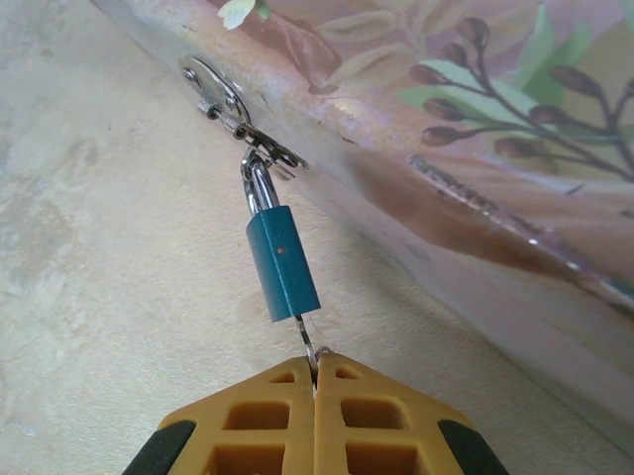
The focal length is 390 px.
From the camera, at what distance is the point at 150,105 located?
0.712 ft

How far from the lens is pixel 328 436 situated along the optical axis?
6.0 cm

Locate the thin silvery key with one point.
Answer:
(305,334)

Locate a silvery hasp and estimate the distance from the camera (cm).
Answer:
[212, 87], 7.8 cm

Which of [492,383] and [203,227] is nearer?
[492,383]

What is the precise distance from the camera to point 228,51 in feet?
0.213

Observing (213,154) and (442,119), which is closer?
(442,119)

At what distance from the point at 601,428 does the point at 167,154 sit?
19.4 centimetres

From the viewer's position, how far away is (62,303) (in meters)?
0.179

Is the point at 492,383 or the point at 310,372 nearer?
the point at 310,372

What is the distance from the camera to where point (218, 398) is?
7.2 cm

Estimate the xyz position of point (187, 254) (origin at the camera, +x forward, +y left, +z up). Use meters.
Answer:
(0.163, 0.053, -0.008)

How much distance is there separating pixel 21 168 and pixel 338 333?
233 millimetres

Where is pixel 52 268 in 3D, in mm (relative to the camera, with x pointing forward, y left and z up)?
(192, 130, -17)

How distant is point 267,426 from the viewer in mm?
75

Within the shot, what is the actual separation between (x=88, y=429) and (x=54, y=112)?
20.6 cm

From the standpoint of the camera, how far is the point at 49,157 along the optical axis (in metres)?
0.234

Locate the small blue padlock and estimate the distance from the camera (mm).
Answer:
(282, 264), 83 mm

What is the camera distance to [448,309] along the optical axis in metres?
0.114
